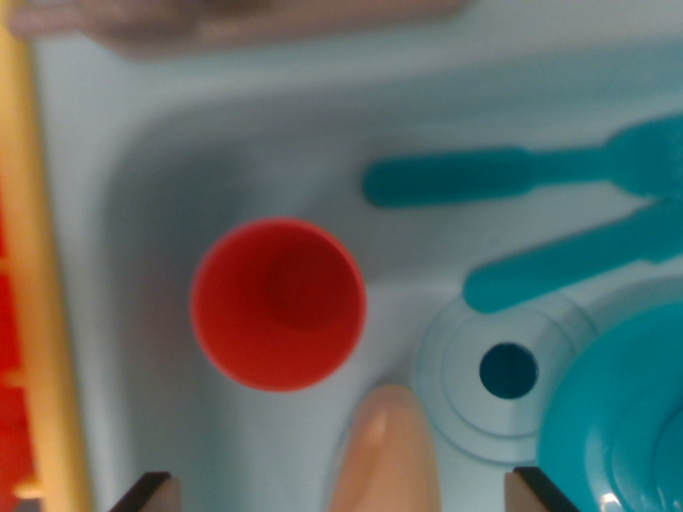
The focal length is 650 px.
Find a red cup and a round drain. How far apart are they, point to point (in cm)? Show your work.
Red cup: at (279, 305), depth: about 20.3 cm
Round drain: at (508, 370), depth: about 20.5 cm
Offset across the image: about 7.5 cm
Depth offset = 20.5 - 20.3 = 0.2 cm
Distance = sqrt(offset across the image^2 + depth offset^2) = sqrt(7.5^2 + 0.2^2) = 7.5 cm
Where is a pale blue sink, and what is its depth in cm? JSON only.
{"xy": [160, 160], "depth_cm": 16.3}
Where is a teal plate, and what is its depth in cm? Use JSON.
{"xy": [630, 416], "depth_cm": 19.4}
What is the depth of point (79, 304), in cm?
14.5
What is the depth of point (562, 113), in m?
0.195
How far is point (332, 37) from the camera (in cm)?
13.9
